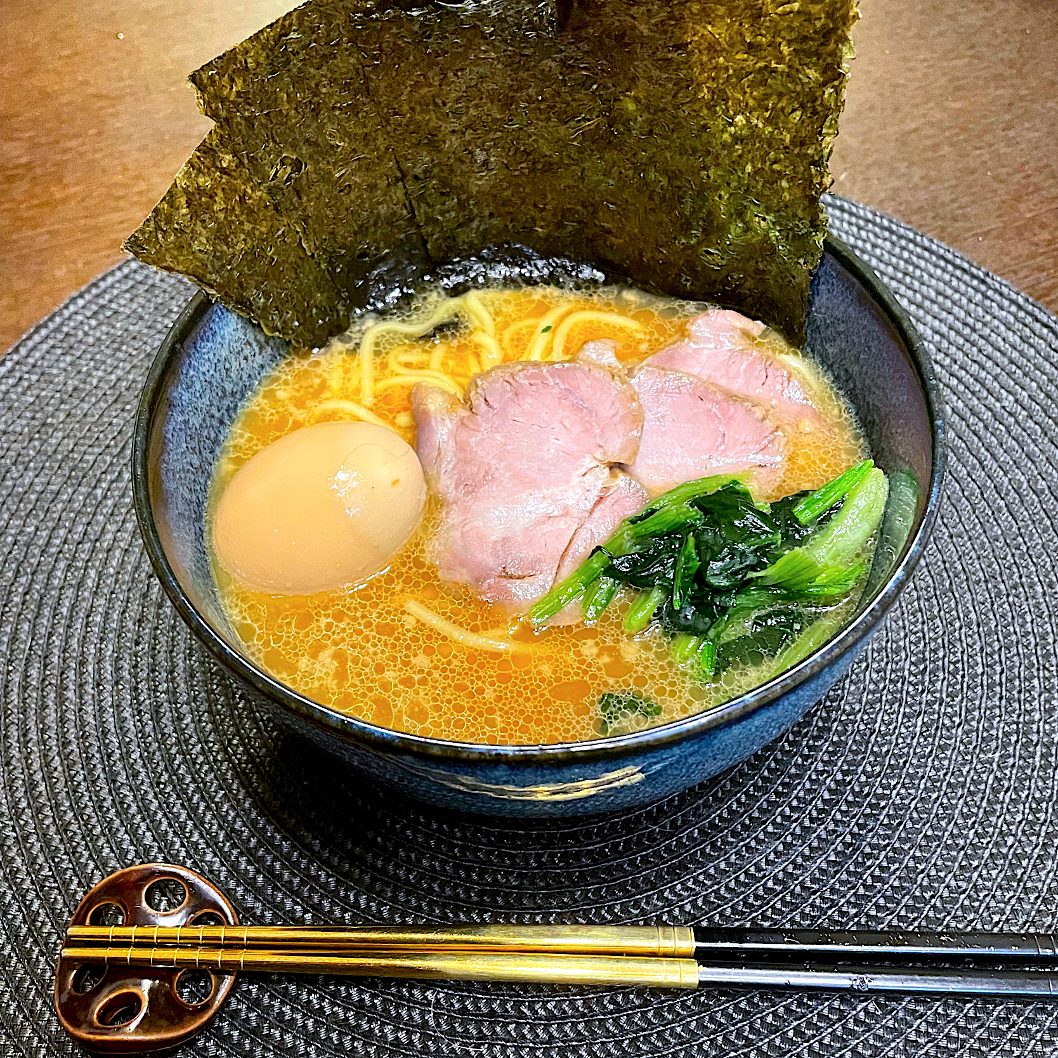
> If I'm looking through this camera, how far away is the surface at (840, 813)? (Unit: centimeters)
About 37.4 cm.
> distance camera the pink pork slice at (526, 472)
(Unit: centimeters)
I'd estimate 41.4 cm.
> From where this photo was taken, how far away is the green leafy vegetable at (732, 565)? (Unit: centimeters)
37.8 cm from the camera.
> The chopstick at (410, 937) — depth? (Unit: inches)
It's roughly 13.5 in from the lens.
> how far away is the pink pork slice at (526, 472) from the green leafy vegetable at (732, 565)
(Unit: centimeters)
Estimated: 6.8 cm.
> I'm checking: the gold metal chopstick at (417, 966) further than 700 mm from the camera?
no
